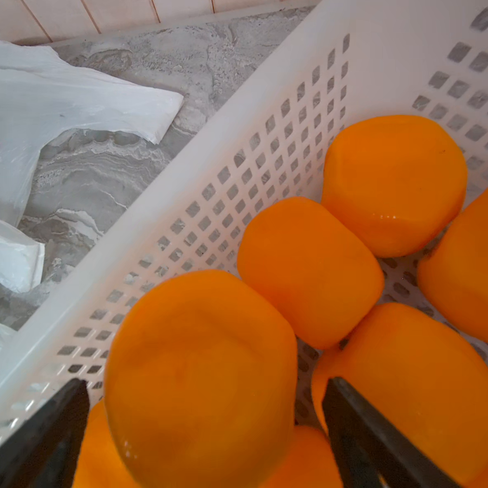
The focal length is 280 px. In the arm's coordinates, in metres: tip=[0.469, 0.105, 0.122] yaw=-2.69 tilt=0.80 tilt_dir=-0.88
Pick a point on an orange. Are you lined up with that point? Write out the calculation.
Orange: at (201, 344)
Going straight down, the gripper lands at: (210, 394)
Offset right in the image ≈ -0.002 m
Offset up in the image ≈ 0.015 m
Image right, in the arm's axes = (cos(yaw), sin(yaw)) = (cos(-2.69), sin(-2.69)) = (-0.900, -0.436)
Image up, in the arm's axes = (-sin(yaw), cos(yaw)) = (0.436, -0.900)
Move = offset right · image right + offset up · image up = -0.002 · (-0.900, -0.436) + 0.015 · (0.436, -0.900) = (0.008, -0.013) m
Goal = tip + move = (0.469, 0.105) + (0.008, -0.013) = (0.477, 0.092) m
Length of the move = √(0.008² + (-0.013)²) = 0.015 m
Lined up (within 0.02 m)? 0.015 < 0.02, so yes
